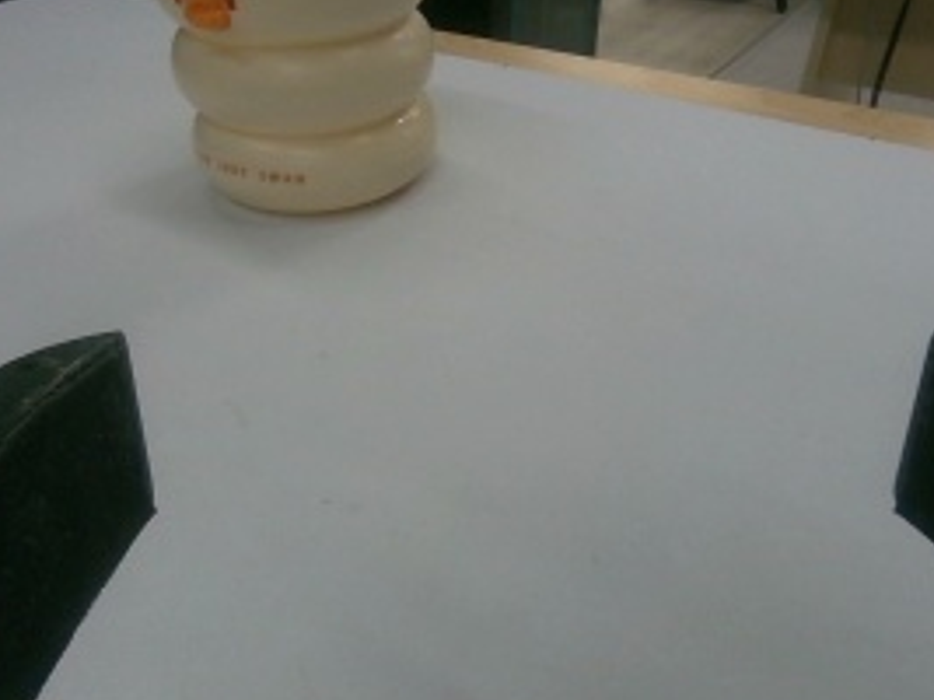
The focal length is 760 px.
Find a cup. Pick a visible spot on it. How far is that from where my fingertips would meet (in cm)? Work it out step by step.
Where the fingertips would meet: pixel (527, 422), depth ≈ 11.2 cm
Cup: pixel (306, 89), depth ≈ 26.9 cm
Forward = object depth − fingertip depth = 26.9 − 11.2 = 15.7 cm
Right of the fingertips ≈ -6.6 cm
Down from the fingertips ≈ -10.9 cm
Total distance = √(forward² + right² + down²) = √(15.7² + (-6.6)² + (-10.9)²) = 20.2 cm
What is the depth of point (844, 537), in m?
0.181
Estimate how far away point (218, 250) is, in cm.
28.8
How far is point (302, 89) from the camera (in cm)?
26.9
